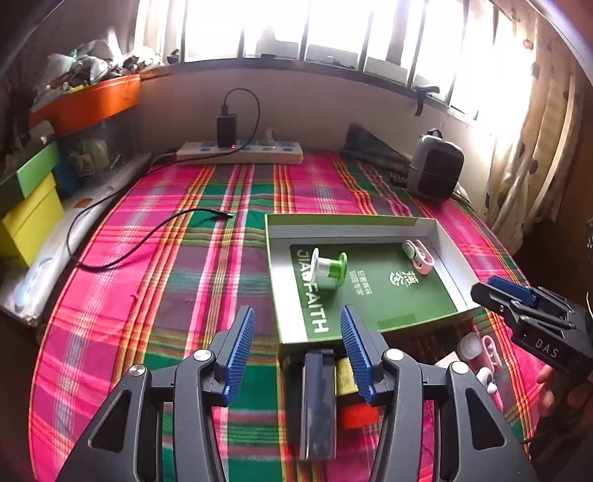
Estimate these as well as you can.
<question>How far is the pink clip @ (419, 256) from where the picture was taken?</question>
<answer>That's 24.8 cm.</answer>
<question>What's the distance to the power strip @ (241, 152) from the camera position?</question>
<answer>40.5 cm from the camera.</answer>
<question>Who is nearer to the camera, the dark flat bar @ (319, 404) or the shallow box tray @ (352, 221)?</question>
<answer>The closer one is the dark flat bar.</answer>
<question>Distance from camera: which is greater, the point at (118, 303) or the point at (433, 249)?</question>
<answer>The point at (433, 249) lies farther out.</answer>
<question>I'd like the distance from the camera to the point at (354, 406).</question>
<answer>Roughly 12.3 cm from the viewpoint.</answer>
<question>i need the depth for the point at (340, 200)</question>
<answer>35.0 cm or so.</answer>
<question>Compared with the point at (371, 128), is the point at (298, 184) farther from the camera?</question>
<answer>Nope.</answer>
